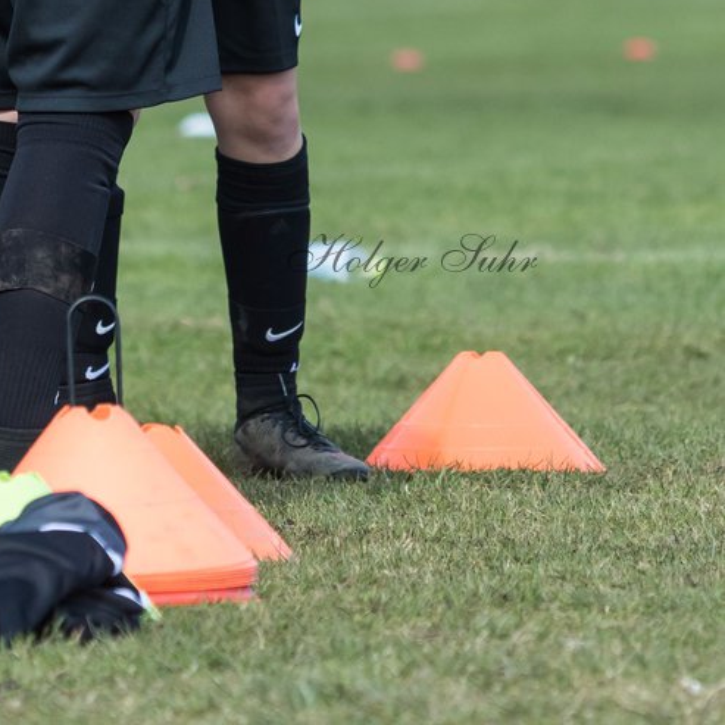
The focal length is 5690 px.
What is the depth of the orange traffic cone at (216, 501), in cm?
815.6
